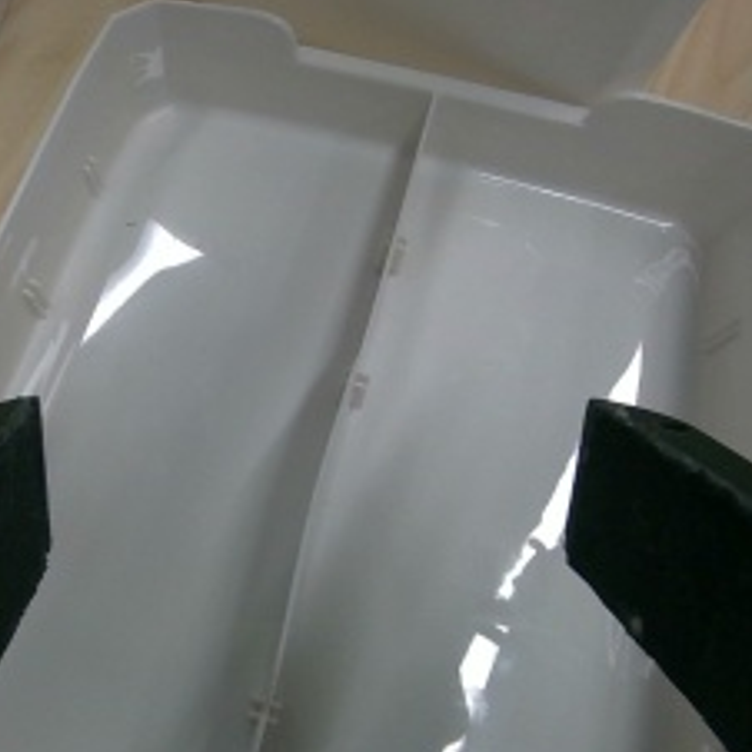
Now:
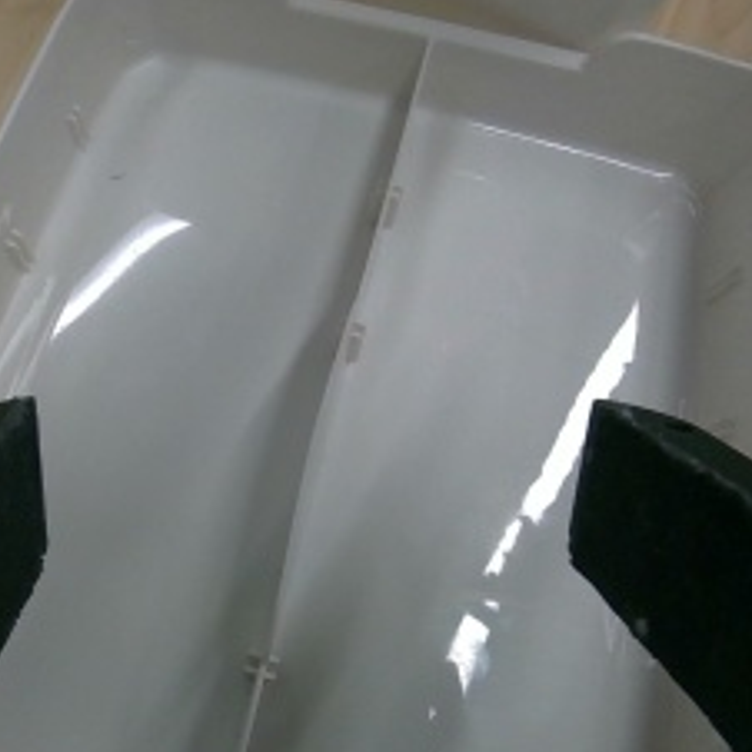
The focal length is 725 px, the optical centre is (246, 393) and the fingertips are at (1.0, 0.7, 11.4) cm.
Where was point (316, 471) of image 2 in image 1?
[322, 510]
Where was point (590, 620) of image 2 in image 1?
[594, 639]
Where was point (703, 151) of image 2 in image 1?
[703, 203]
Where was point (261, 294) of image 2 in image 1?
[269, 338]
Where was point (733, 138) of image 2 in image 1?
[732, 192]
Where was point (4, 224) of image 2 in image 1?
[22, 274]
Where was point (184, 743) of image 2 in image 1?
out of view
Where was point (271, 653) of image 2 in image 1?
[272, 698]
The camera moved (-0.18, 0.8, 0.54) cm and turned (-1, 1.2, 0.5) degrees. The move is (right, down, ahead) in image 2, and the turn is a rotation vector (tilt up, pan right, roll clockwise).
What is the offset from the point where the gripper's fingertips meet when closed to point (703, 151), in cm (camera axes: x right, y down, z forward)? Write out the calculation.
In image 1: (703, 203)
Lens distortion: small
Corrected for the turn = (703, 203) rotated by (1, -1.2, -0.5) degrees = (682, 188)
Parallax in y = 188 - 151 = 37 px
Pixels from centre = 188 - 393 = -205 px
Depth = (focal length * move down - pixels from centre * move ahead) / parallax = (725 * 0.8 - (-205) * 0.54) / 37 = (580 - (-110.7)) / 37 = 690.7 / 37 = 18.7 cm
Right of the camera = (x - centre x) * depth / focal length = (703 - 246) * 18.7 / 725 = 11.8 cm
Down from the camera = (y - centre y) * depth / focal length = (151 - 393) * 18.7 / 725 = -6.2 cm
Offset = (right, down, depth) - fingertips = (11.8, -6.2, 18.7) - (1.0, 0.7, 11.4) = (10.8, -6.9, 7.3) cm
Is that point where the fingertips would close? no
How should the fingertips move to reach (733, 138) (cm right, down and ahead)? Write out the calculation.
In image 1: (732, 192)
Lens distortion: small
Corrected for the turn = (732, 192) rotated by (1, -1.2, -0.5) degrees = (711, 177)
Parallax in y = 177 - 138 = 39 px
Pixels from centre = 177 - 393 = -216 px
Depth = (focal length * move down - pixels from centre * move ahead) / parallax = (725 * 0.8 - (-216) * 0.54) / 39 = (580 - (-116.64)) / 39 = 696.64 / 39 = 17.9 cm
Right of the camera ~ 12.2 cm
Down from the camera ~ -6.4 cm
Offset = (right, down, depth) - fingertips = (12.2, -6.4, 17.9) - (1.0, 0.7, 11.4) = (11.2, -7.1, 6.5) cm
Is that point where the fingertips would close? no
